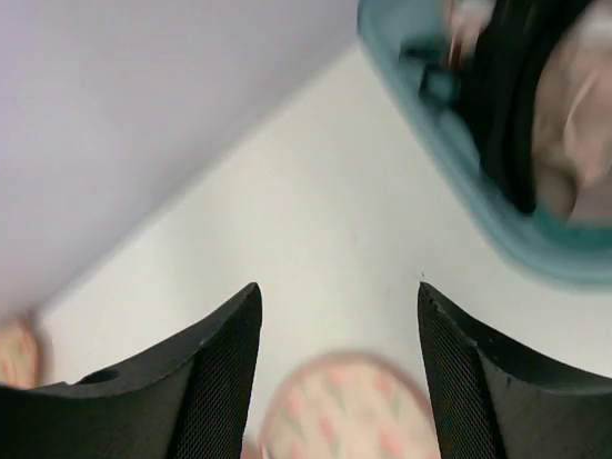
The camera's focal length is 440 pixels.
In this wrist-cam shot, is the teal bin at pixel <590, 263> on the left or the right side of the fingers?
right
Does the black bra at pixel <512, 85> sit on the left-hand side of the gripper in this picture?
no
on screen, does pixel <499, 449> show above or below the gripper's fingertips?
below
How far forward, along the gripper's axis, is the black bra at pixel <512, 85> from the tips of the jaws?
205 millimetres
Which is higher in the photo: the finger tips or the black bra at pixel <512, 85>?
the black bra at pixel <512, 85>
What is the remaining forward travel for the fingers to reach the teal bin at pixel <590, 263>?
98 millimetres
